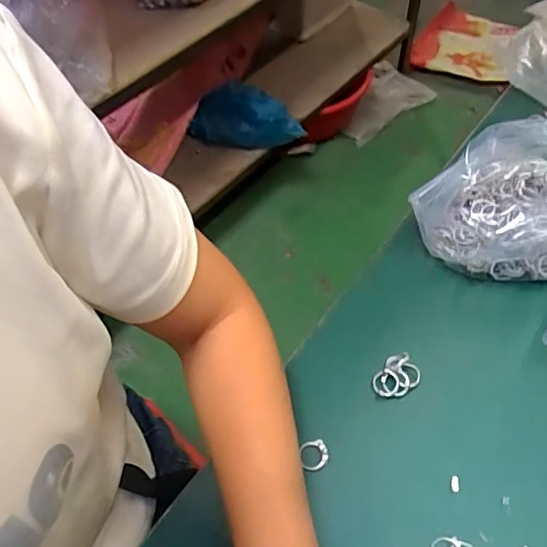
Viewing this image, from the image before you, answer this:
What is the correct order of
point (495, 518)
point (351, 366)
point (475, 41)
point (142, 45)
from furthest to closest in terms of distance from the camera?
point (475, 41) > point (142, 45) > point (351, 366) > point (495, 518)

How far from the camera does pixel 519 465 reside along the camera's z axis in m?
0.382

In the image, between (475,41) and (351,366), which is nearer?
(351,366)

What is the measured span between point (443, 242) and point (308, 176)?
1013 mm

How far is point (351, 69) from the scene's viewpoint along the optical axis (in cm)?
159.1

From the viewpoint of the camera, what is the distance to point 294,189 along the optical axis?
4.731 feet

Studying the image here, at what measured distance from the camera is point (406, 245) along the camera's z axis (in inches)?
19.20

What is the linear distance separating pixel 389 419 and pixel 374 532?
8.2cm

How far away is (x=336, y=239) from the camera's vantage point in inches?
50.54

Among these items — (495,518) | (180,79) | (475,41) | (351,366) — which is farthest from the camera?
(475,41)

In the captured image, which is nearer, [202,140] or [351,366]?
[351,366]

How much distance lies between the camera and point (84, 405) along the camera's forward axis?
26.4 centimetres

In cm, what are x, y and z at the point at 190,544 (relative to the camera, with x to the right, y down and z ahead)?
(-5.5, 18.1, 34.2)

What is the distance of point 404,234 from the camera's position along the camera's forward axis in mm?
491

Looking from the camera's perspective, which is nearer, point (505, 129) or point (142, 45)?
point (505, 129)

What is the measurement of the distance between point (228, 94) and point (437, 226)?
2.915 ft

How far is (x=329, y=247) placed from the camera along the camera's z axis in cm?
128.0

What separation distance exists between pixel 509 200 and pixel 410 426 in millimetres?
222

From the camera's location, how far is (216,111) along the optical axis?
4.140 feet

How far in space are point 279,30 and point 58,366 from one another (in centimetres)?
149.3

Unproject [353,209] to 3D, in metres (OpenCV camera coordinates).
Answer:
(0.208, -0.166, 1.323)

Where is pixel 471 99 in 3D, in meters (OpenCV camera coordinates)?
(0.634, -0.557, 1.644)

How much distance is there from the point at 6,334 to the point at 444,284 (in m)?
0.372
